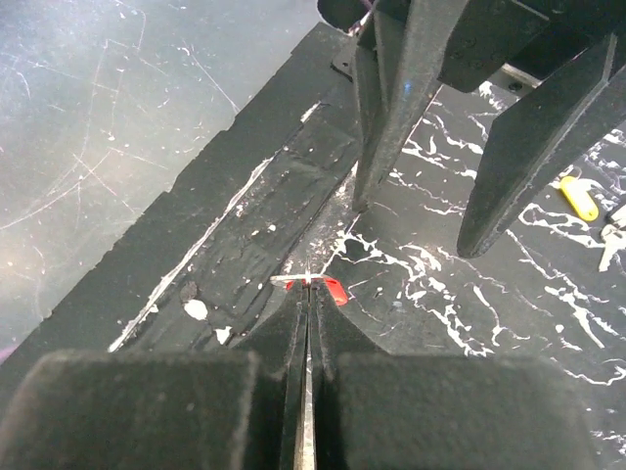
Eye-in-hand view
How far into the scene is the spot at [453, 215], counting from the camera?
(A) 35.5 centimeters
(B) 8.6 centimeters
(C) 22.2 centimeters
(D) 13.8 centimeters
(A)
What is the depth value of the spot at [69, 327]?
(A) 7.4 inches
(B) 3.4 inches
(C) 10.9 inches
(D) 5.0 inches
(C)
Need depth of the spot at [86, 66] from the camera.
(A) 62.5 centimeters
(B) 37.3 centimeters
(B)
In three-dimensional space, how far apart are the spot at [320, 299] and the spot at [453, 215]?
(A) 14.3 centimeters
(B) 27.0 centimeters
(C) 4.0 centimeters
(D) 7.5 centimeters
(B)
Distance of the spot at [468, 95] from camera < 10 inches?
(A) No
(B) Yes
(A)
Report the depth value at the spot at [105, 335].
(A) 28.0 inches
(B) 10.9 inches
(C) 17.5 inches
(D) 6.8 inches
(B)
